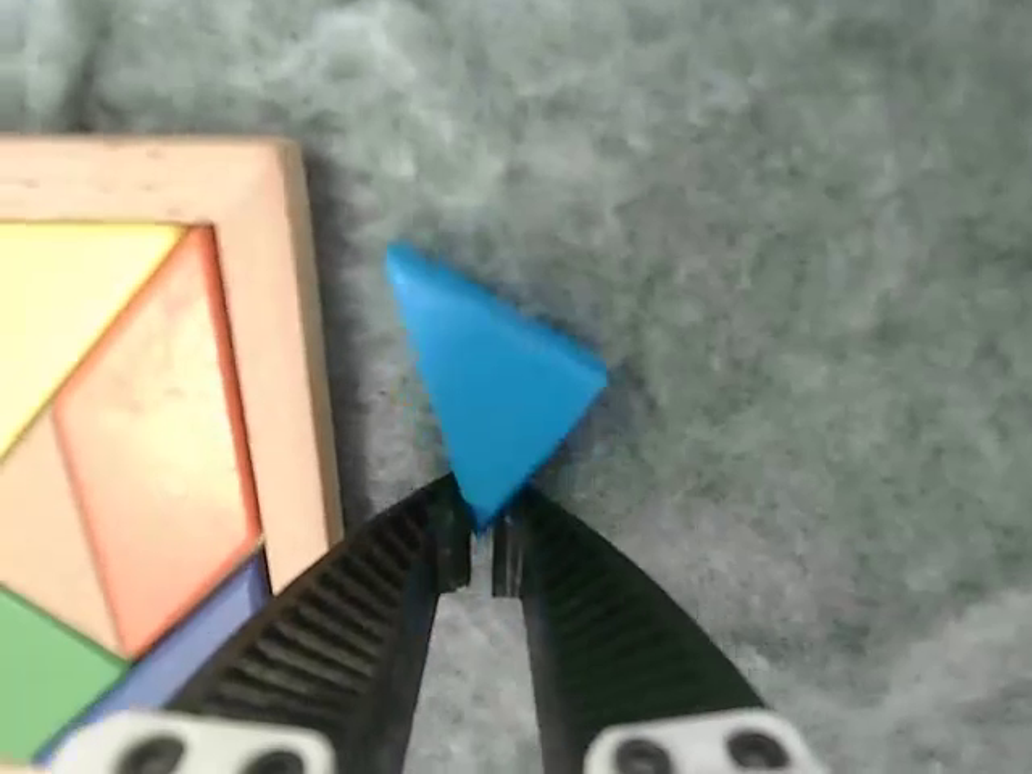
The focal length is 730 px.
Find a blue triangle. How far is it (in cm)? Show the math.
Pixel: (492, 389)
Edge pixels: (426, 390), (571, 339)
Size in the image = sqrt((571 - 426)^2 + (390 - 339)^2) = 154 px
Actual size ≈ 2.2 cm
Depth = focal length * actual size / size in the image = 730 * 2.2 / 154 = 10.4 cm
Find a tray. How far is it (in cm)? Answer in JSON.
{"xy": [299, 323], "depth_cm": 10.0}
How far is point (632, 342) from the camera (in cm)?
10.8
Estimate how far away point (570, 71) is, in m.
0.093
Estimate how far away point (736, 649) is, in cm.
13.1
